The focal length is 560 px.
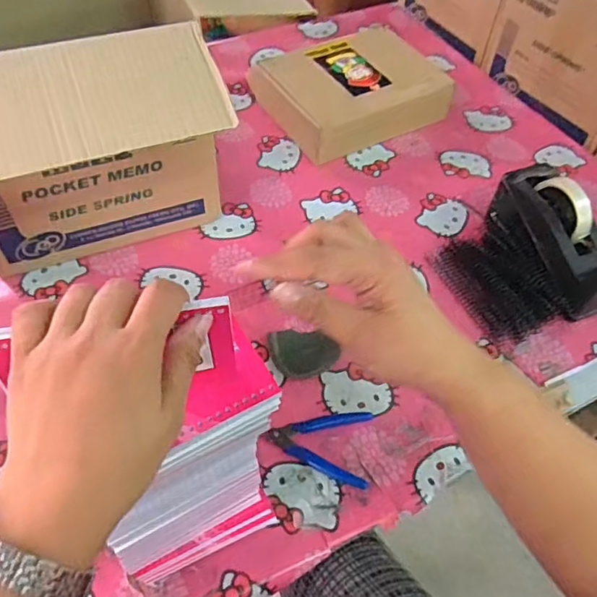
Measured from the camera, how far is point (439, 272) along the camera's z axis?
0.75m

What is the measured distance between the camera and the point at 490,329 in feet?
2.30

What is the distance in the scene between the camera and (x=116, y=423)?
25.3 centimetres

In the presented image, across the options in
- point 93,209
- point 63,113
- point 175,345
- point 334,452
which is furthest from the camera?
point 93,209

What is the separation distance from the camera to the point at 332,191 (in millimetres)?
841

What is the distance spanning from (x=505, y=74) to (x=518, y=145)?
16.8cm

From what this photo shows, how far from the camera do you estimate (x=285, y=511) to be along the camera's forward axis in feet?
1.84

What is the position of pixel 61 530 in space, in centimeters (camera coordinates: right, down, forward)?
(-10.0, 9.8, 23.5)

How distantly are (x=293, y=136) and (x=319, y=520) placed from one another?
590 millimetres

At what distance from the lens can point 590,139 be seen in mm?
909

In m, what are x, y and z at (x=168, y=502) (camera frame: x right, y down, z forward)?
(-0.104, 0.164, 0.448)

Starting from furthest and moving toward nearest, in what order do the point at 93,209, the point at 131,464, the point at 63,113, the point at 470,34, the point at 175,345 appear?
the point at 470,34
the point at 93,209
the point at 63,113
the point at 175,345
the point at 131,464

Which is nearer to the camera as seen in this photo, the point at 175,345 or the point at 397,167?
the point at 175,345

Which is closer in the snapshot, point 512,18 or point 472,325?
point 472,325

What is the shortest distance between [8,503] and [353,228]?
233 millimetres

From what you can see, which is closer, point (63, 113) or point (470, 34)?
point (63, 113)

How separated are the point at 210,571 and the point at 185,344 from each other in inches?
12.70

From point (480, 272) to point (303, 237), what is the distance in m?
0.47

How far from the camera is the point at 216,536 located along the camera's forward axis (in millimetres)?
524

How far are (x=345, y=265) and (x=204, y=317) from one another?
0.274 feet

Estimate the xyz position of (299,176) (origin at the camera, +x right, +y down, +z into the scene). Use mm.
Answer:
(2, -188, 860)

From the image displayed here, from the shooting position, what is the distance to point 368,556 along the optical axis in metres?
0.59

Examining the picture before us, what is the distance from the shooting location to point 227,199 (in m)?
0.82
